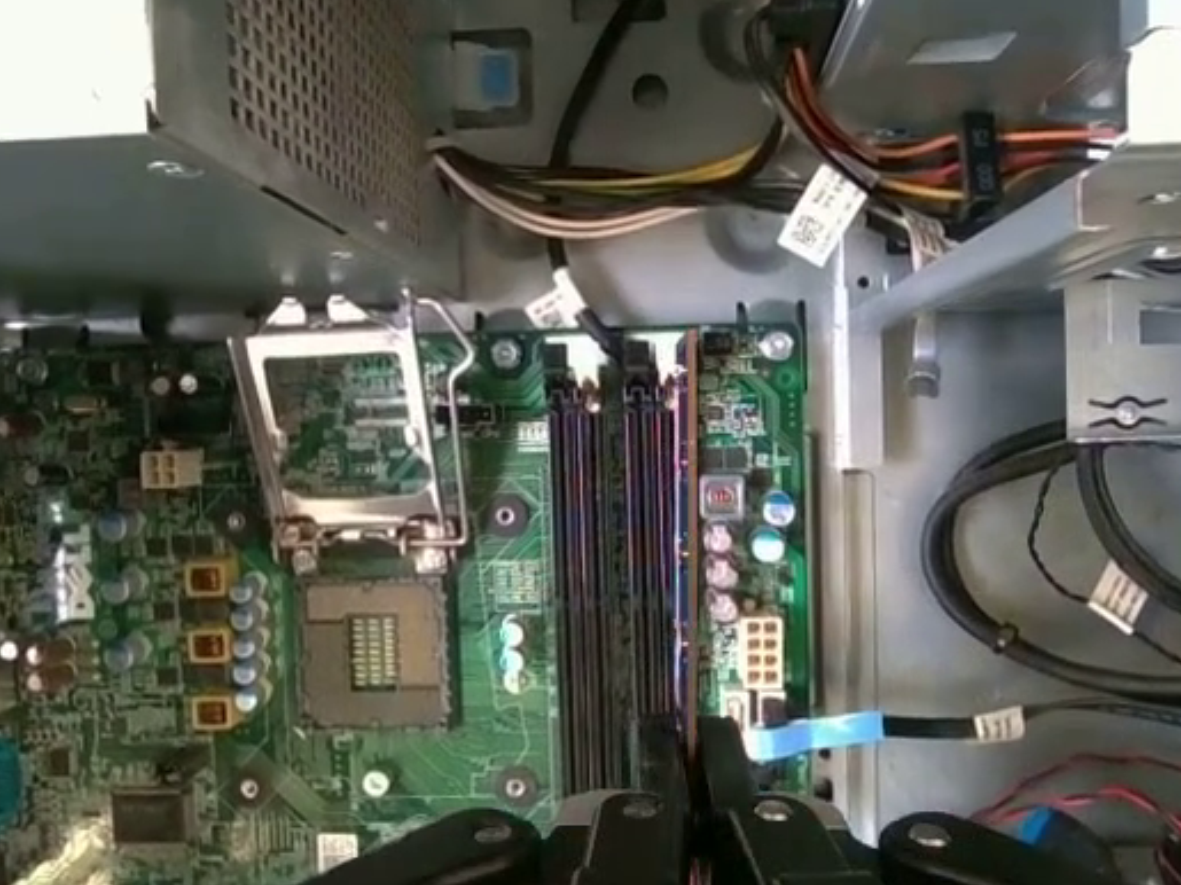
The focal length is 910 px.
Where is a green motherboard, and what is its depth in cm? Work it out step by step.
Position in the image: (228, 723)
Opposite edges: (13, 673), (811, 653)
Size in pixels = sqrt((811 - 13)**2 + (673 - 653)**2) = 798 px
True size ~ 22.4 cm
Depth = focal length * true size / size in pixels = 910 * 22.4 / 798 = 25.5 cm
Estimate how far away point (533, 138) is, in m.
0.250
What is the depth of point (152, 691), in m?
0.253
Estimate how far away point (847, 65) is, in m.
0.185
